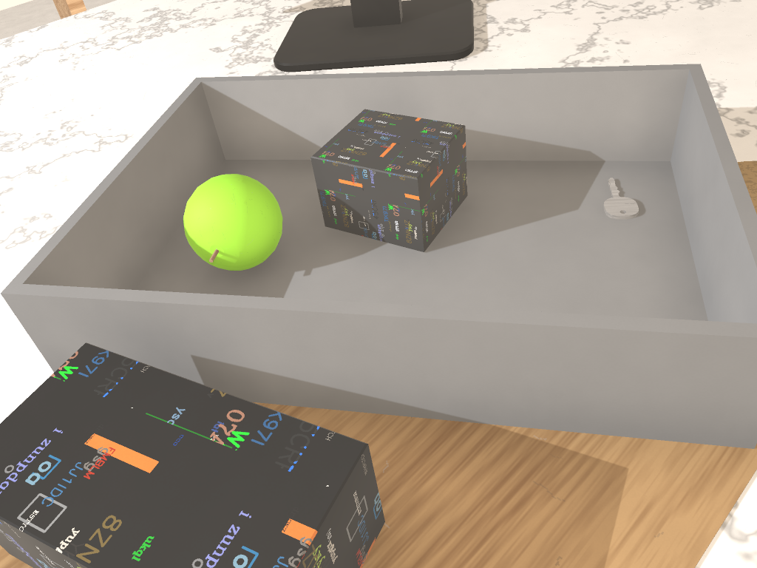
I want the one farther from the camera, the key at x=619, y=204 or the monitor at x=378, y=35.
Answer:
monitor
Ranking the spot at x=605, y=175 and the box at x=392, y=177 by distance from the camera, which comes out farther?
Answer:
spot at x=605, y=175
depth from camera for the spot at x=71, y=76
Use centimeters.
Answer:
77.4
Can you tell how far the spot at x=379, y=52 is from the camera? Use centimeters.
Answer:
69.3
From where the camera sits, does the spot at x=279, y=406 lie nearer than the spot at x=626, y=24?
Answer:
Yep
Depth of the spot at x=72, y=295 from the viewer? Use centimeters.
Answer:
33.6
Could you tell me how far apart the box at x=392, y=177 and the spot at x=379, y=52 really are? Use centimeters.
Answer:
33.3
